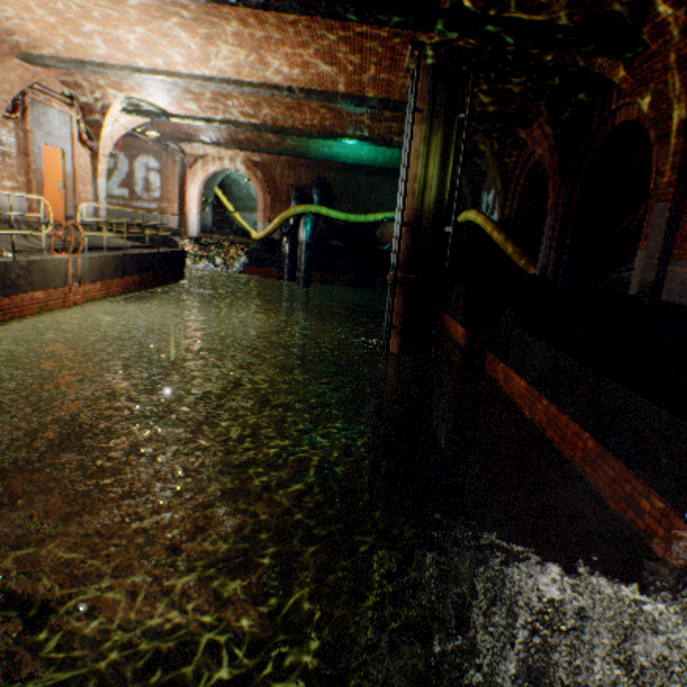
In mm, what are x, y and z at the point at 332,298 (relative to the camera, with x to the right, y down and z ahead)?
(-464, -2239, 25881)

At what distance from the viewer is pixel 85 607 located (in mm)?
8498

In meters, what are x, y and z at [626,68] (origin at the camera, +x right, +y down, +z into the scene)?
(4.59, -4.42, 7.97)

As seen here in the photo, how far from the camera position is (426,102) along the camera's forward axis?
9.93 meters

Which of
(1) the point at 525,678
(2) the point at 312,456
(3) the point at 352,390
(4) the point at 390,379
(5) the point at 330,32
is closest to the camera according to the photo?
(1) the point at 525,678

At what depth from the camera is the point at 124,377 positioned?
53.5 feet

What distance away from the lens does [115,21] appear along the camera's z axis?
1052cm

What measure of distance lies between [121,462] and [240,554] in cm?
482

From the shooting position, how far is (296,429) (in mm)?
17238

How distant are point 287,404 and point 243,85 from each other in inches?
427

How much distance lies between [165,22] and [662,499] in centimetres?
1149

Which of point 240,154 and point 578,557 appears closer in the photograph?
point 578,557

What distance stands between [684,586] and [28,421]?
41.2 feet

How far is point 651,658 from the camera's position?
396 cm

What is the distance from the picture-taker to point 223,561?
9.81m

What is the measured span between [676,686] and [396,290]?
8348 mm

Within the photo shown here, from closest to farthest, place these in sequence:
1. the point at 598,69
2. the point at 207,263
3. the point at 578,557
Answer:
the point at 578,557 < the point at 598,69 < the point at 207,263

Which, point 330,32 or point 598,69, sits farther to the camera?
point 330,32

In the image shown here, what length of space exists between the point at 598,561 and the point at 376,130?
14.7 meters

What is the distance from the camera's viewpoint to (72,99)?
1627 cm

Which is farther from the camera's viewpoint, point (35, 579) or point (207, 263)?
point (207, 263)

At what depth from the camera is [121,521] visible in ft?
35.8

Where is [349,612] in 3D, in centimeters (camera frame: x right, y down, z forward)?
(13, 475, 858)
